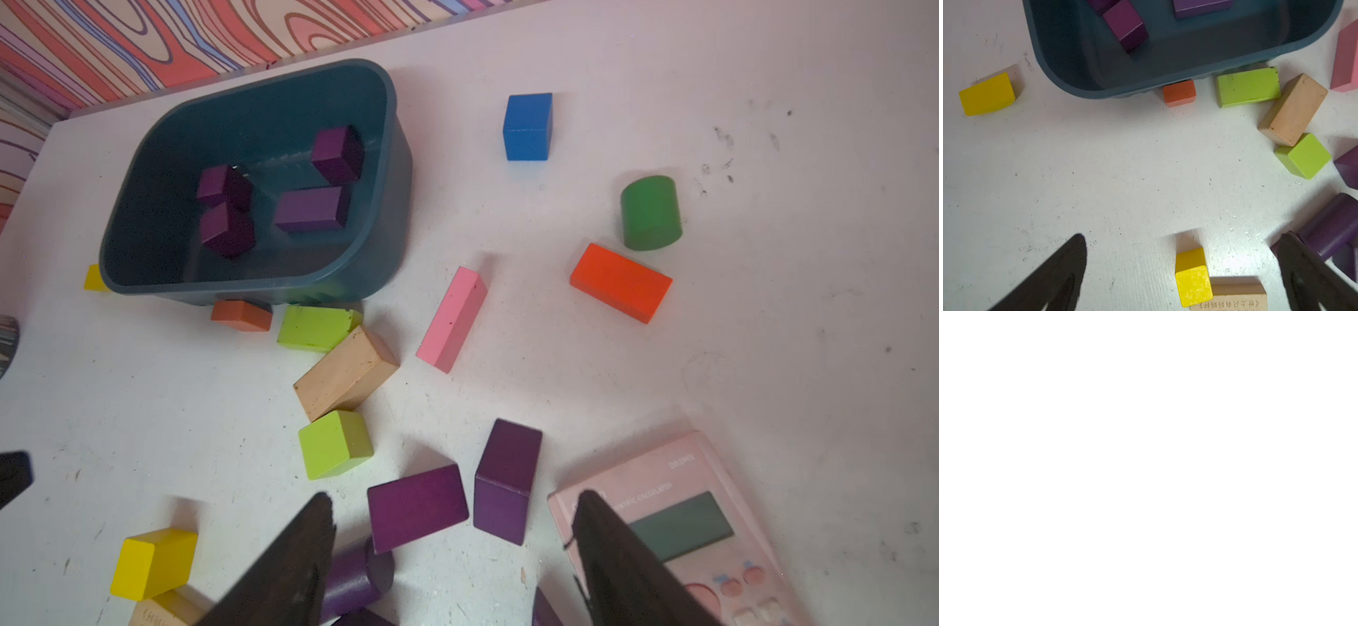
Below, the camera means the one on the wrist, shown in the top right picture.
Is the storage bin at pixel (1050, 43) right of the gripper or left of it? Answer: My answer: left.
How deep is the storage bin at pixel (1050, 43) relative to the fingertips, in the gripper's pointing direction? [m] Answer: Approximately 0.121 m.
